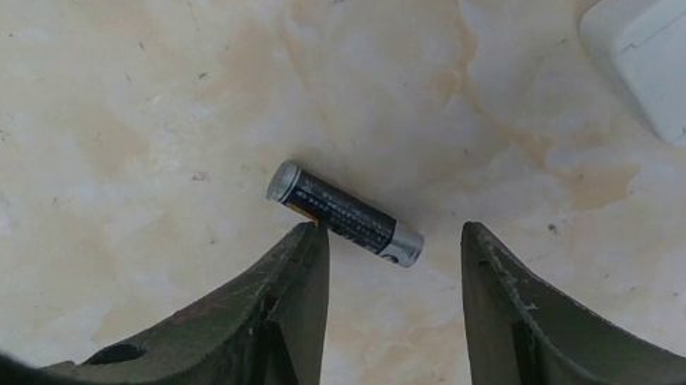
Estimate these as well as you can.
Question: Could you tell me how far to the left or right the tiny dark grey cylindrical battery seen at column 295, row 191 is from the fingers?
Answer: Left: 2cm.

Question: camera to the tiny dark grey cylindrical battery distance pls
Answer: 15cm.

